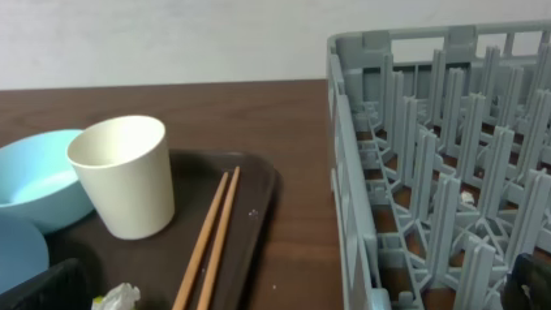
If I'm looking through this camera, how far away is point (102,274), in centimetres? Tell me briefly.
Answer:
Point (102,274) has a depth from the camera of 32.9 cm.
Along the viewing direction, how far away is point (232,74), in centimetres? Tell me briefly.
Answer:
The camera is separated from point (232,74) by 62.4 cm.
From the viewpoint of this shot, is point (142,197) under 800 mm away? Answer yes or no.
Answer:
Yes
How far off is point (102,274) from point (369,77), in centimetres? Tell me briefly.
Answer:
The distance from point (369,77) to point (102,274) is 32.9 cm.
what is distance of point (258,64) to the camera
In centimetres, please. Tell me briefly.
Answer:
Point (258,64) lies at roughly 61.1 cm from the camera.
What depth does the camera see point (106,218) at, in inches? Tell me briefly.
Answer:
Point (106,218) is at a depth of 13.4 in.
